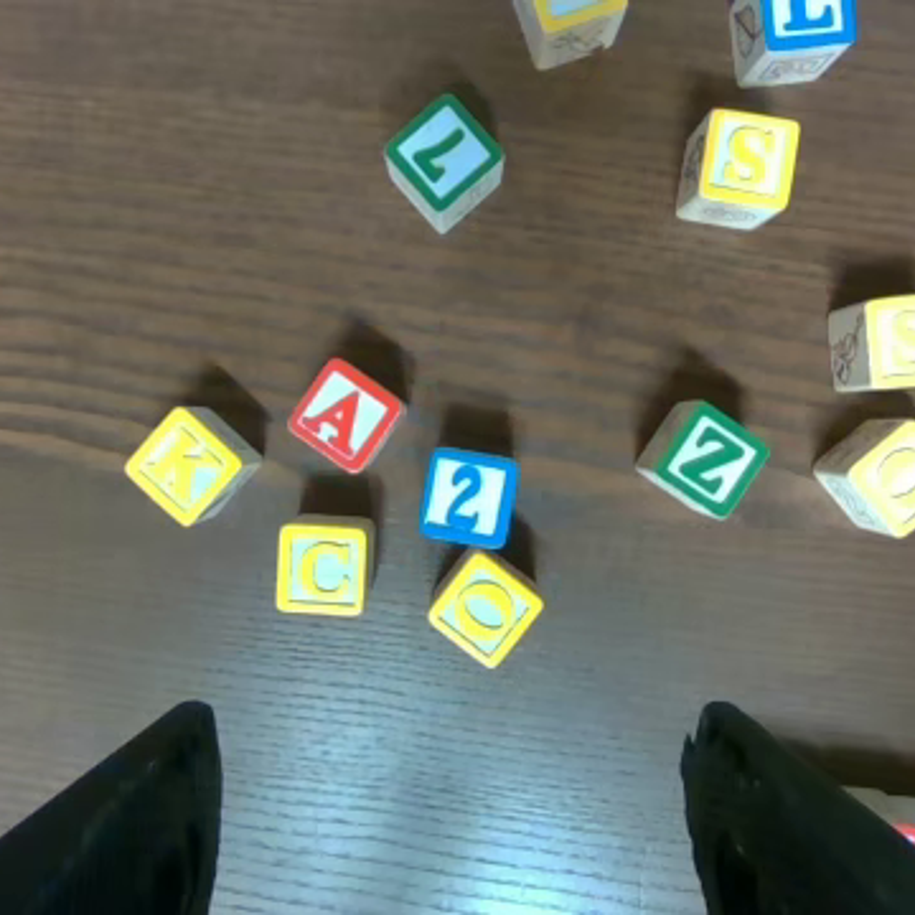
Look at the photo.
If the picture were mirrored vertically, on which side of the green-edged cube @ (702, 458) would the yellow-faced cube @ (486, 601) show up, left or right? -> left
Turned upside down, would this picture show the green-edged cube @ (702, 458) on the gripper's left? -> yes
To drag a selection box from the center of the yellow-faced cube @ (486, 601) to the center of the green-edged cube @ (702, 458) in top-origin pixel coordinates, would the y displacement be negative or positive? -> negative
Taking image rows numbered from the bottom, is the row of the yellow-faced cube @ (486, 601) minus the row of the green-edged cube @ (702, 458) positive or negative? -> negative
